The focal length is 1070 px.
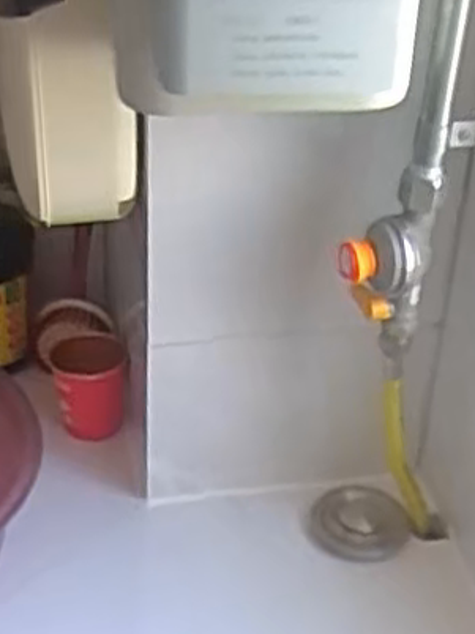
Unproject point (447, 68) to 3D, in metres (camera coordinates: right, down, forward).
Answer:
(0.142, -0.168, 0.722)

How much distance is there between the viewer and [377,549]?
931 mm

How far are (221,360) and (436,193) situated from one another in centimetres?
24.1

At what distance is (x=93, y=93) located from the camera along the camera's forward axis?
0.70 metres

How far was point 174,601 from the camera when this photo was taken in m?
0.95

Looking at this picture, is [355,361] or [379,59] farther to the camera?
[355,361]

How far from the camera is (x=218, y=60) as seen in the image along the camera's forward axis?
1.846 ft

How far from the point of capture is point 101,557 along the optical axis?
0.95 metres

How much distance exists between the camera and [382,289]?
781 mm

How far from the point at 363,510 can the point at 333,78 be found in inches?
18.88

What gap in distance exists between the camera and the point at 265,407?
0.94 metres

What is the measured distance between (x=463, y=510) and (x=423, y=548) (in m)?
0.05

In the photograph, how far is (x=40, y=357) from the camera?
1.06 meters

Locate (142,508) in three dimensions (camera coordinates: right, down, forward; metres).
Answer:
(-0.083, 0.169, 0.953)

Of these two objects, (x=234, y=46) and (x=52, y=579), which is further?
(x=52, y=579)

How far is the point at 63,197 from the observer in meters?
0.79

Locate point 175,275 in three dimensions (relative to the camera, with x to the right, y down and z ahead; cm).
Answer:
(-5.2, -3.6, 91.1)

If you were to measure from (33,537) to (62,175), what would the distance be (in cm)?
34.4

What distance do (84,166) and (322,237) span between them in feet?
0.78

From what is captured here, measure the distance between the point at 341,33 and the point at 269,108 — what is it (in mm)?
60
